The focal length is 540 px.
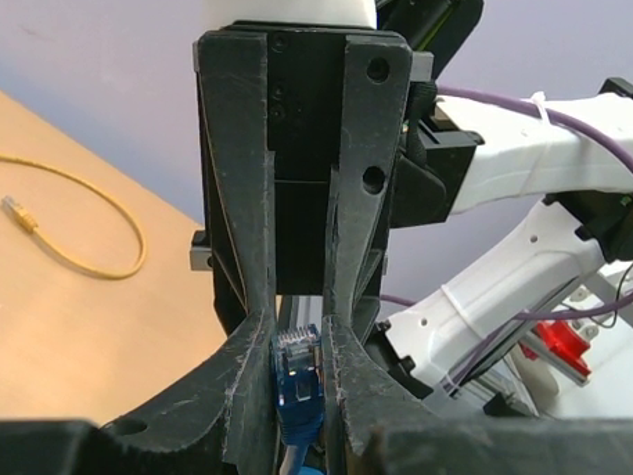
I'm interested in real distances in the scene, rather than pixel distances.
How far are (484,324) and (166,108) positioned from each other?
1.620 feet

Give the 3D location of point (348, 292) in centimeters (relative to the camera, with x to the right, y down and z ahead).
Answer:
(0.9, 1.6, 15.9)

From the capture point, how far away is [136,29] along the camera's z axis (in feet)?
2.247

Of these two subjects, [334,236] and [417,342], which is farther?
[417,342]

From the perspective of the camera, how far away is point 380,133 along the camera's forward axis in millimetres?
167

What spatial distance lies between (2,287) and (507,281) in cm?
43.1

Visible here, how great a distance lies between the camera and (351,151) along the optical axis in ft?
0.550

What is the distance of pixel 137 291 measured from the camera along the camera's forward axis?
0.564m

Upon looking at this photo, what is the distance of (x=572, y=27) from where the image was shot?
659 millimetres

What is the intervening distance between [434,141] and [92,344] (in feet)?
1.141

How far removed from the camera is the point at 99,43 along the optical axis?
69.2 cm

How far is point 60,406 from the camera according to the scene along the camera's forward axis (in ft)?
1.331

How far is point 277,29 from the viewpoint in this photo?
17.0 centimetres

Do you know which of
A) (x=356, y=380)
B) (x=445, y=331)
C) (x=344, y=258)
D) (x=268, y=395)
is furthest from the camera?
(x=445, y=331)

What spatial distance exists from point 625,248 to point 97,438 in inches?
18.53

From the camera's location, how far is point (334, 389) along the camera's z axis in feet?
0.295

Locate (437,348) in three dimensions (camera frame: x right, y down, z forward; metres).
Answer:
(0.107, 0.098, 0.475)

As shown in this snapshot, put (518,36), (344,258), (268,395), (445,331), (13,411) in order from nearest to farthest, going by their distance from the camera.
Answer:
(268,395)
(344,258)
(13,411)
(445,331)
(518,36)

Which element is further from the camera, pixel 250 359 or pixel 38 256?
pixel 38 256

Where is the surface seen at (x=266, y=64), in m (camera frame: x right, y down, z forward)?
(-0.015, -0.052, 0.167)

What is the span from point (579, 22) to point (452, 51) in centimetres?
48.9

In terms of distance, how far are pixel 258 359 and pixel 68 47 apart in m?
0.711

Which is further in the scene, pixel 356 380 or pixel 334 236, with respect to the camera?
pixel 334 236
